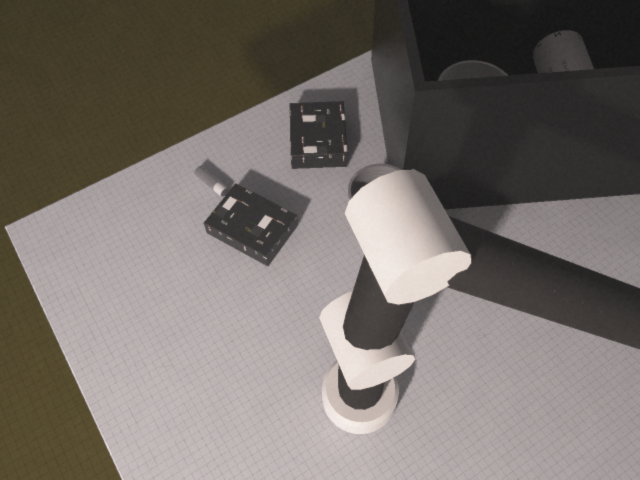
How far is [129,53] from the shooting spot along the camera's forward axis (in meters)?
2.02

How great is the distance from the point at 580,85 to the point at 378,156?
0.29 m

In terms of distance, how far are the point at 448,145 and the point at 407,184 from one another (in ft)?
1.04

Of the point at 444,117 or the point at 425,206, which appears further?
the point at 444,117

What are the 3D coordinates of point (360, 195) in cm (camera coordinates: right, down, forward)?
(2.6, -2.9, 43.7)

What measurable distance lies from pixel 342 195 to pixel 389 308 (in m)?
0.39

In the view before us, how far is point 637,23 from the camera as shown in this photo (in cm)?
93.7

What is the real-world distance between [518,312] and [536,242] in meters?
0.10

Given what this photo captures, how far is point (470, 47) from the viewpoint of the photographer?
0.95 meters

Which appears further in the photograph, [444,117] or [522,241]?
[522,241]

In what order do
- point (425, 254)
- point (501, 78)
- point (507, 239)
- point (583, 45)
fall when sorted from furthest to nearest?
1. point (583, 45)
2. point (501, 78)
3. point (507, 239)
4. point (425, 254)

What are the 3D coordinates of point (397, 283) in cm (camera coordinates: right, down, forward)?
(4.7, 2.7, 41.7)

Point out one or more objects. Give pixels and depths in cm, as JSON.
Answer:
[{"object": "battery", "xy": [211, 181], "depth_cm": 85.2}]

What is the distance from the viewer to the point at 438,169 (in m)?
0.77

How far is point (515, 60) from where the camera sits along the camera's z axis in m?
0.96

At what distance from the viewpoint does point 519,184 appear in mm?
807

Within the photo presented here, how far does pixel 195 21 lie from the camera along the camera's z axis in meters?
2.08

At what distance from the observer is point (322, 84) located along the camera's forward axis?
0.95m
